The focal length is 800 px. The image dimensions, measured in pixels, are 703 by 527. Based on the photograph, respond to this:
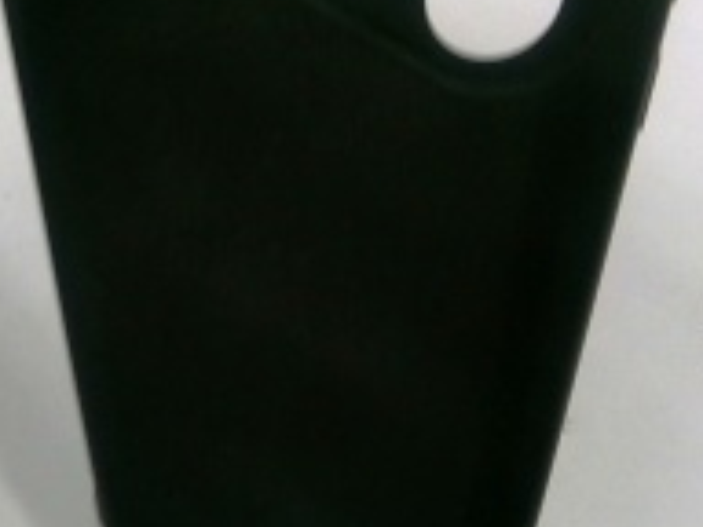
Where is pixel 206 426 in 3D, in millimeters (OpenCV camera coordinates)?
(-24, 27, 131)

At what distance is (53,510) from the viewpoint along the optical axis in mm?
203

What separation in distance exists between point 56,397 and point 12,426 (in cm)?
1.4

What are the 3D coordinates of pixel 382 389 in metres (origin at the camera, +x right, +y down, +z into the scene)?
(0.004, 0.020, 0.128)

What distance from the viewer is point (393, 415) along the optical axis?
13.1 cm

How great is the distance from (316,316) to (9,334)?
0.149m

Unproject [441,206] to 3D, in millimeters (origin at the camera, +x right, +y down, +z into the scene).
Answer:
(12, -8, 109)

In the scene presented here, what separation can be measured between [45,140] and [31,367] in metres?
0.143

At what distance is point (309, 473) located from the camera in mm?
139

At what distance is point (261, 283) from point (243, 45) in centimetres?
3.6

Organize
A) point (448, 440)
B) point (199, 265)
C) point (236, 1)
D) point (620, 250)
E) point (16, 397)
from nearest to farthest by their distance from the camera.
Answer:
point (236, 1) < point (199, 265) < point (448, 440) < point (16, 397) < point (620, 250)

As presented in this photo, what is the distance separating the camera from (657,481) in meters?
0.209

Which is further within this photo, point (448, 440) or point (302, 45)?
point (448, 440)

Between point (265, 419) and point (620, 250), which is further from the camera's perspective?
point (620, 250)

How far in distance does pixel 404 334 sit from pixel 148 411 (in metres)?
0.044

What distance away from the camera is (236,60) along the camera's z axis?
0.318ft

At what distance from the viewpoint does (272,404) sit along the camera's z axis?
129mm

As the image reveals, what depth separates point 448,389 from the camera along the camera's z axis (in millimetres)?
128

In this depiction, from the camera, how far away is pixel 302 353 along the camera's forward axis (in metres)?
0.123

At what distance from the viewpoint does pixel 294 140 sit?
0.104 metres

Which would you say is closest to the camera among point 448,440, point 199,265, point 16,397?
point 199,265

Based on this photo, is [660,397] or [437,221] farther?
[660,397]
